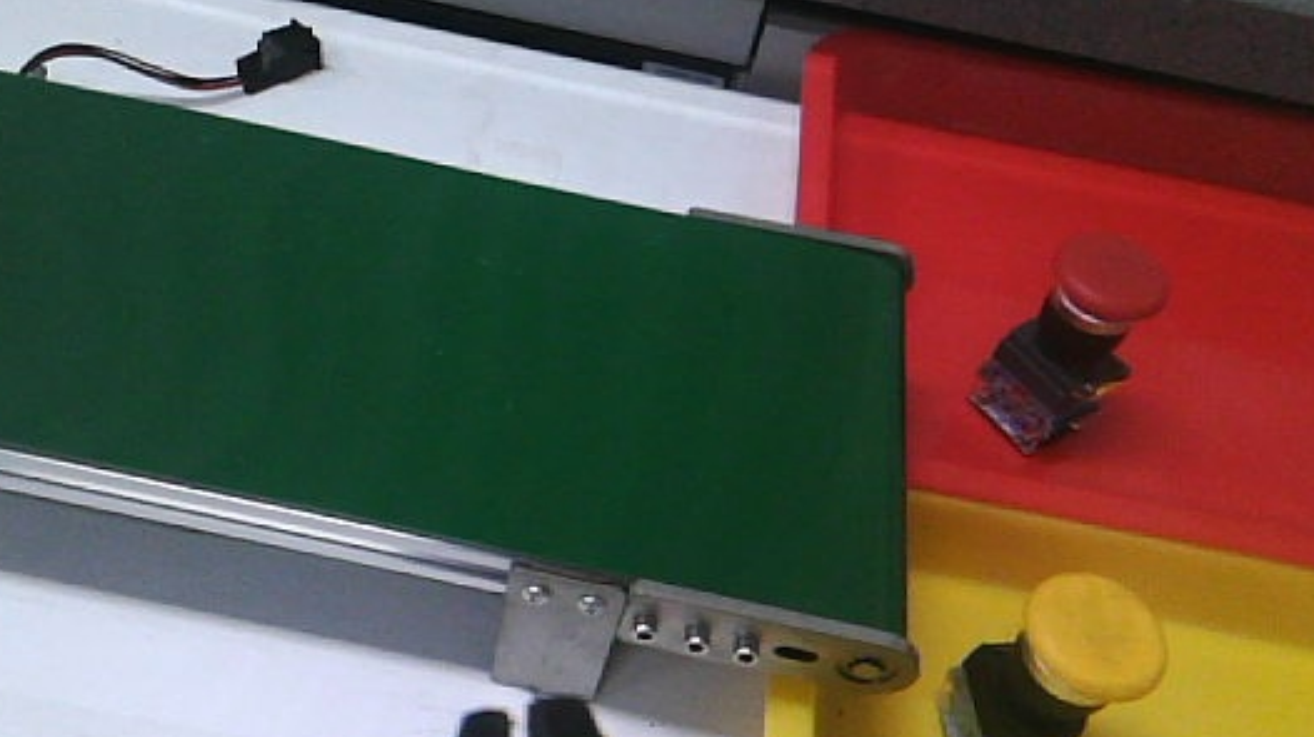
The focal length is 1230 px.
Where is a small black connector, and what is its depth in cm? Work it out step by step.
Position in the image: (286, 56)
Edge pixels: (239, 73), (315, 40)
Size in pixels = √((315 - 239)² + (73 - 40)²) = 83 px
Physical size ≈ 3.7 cm
Depth = focal length · physical size / size in pixels = 1230 · 3.7 / 83 = 54.8 cm
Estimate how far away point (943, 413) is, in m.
0.469
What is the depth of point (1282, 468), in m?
0.469
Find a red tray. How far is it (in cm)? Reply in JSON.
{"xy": [963, 156], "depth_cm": 56.3}
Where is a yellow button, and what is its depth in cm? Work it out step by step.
Position in the image: (1097, 645)
Edge pixels: (1027, 644), (1161, 633)
Size in pixels = √((1161 - 1027)² + (644 - 633)²) = 134 px
Physical size ≈ 3.7 cm
Depth = focal length · physical size / size in pixels = 1230 · 3.7 / 134 = 34.0 cm
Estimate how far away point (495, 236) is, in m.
0.405
